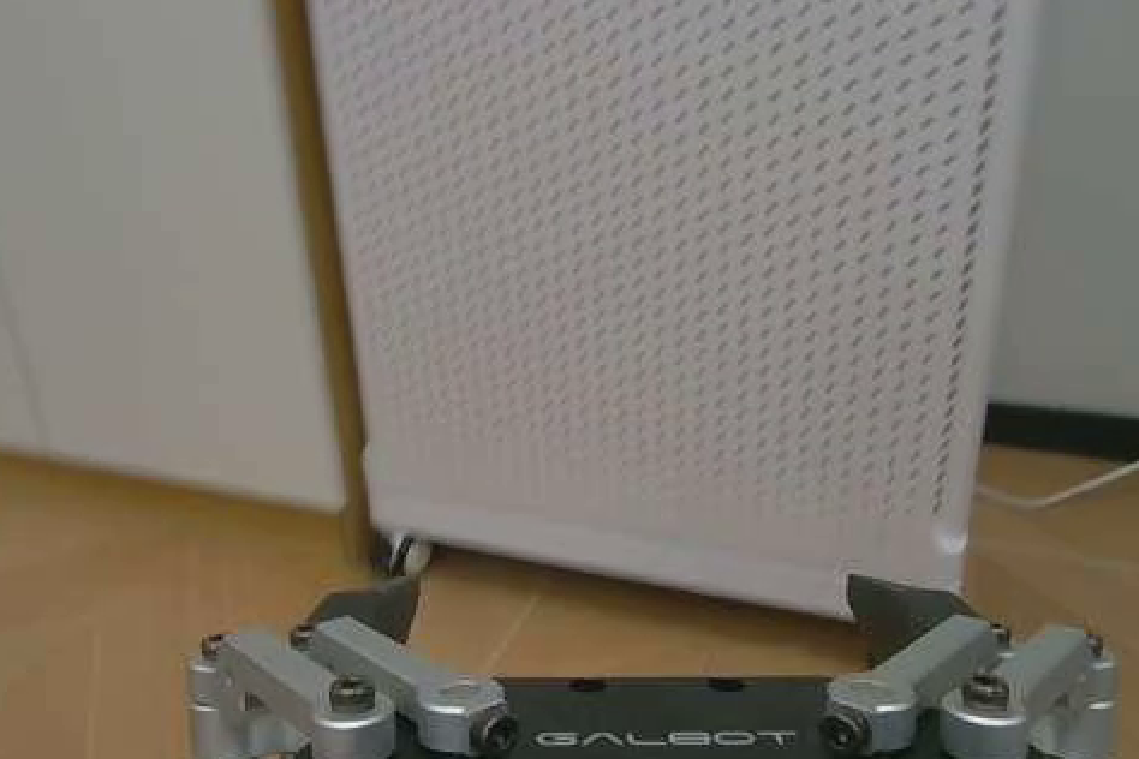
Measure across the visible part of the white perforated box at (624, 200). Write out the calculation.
Physical size ≈ 53.8 cm
Edges: (337, 200), (1010, 200)
Size in pixels = 1010 − 337 = 673 px
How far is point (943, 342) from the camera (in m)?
0.686
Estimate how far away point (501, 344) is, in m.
0.822
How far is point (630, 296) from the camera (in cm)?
76.0
